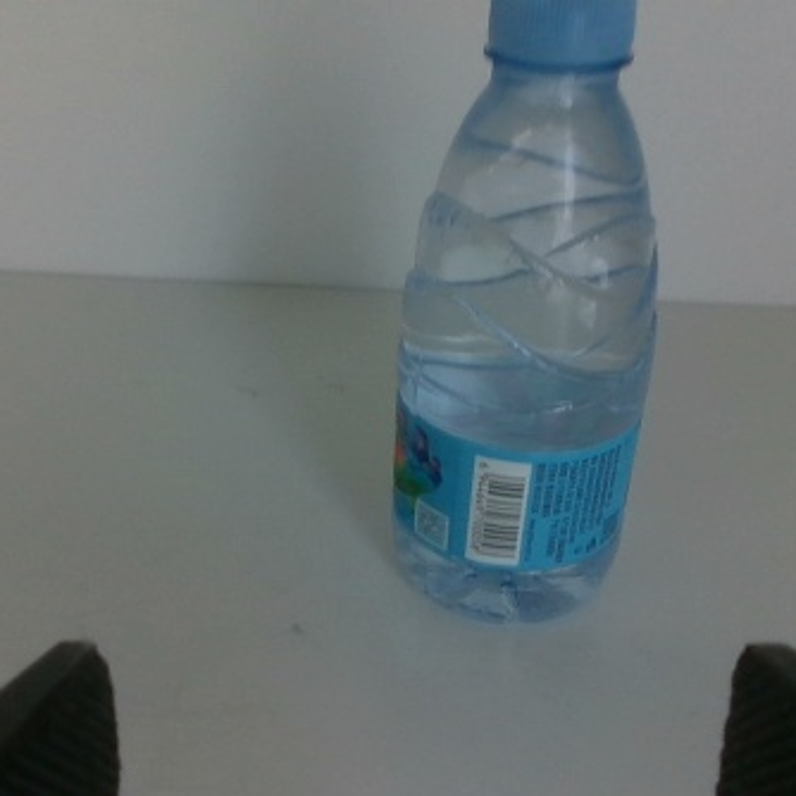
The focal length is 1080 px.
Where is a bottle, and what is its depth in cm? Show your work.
Position in the image: (535, 277)
Opposite edges: (403, 304), (653, 314)
Size in the image = √((653 − 403)² + (314 − 304)²) = 250 px
Actual size ≈ 6.1 cm
Distance from the camera = focal length × actual size ÷ size in the image = 1080 × 6.1 ÷ 250 = 26.4 cm
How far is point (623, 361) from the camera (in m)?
0.259
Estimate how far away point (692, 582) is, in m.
0.317
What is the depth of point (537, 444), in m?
0.260
